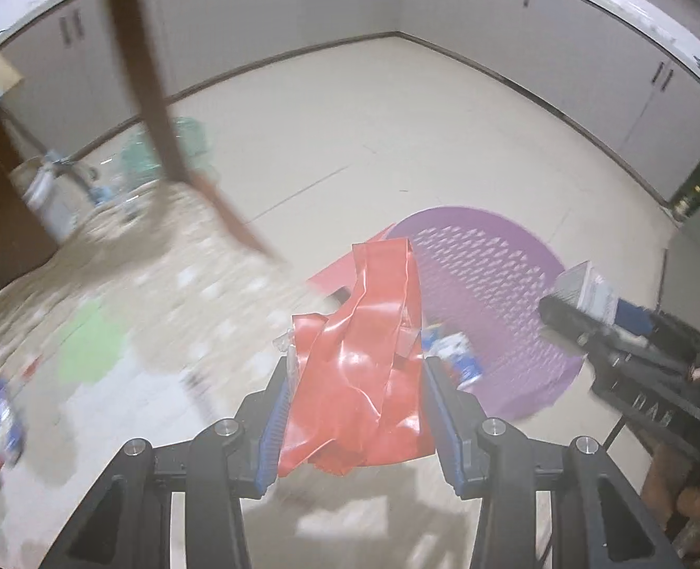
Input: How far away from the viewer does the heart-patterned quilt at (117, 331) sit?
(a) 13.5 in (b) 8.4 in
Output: (b)
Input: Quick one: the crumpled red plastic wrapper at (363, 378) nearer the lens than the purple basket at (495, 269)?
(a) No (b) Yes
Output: (b)
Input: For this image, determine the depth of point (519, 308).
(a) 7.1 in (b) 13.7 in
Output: (b)
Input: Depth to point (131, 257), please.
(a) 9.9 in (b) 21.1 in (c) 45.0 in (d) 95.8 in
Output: (a)
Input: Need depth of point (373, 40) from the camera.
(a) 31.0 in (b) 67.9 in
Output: (b)
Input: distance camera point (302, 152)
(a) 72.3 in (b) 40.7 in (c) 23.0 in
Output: (b)
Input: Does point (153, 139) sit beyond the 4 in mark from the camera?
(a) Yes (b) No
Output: (a)
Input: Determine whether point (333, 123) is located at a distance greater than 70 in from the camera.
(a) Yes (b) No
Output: (b)
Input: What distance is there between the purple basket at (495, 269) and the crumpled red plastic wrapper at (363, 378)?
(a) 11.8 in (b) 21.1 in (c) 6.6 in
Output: (a)
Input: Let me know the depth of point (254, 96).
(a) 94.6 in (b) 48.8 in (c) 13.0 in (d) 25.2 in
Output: (b)
